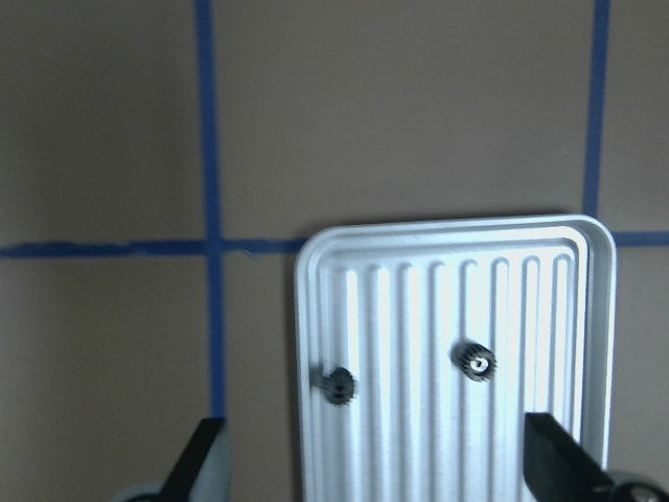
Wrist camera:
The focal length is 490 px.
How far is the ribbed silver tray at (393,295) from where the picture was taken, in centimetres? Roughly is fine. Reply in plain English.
31 centimeters.
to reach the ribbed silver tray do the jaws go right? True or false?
true
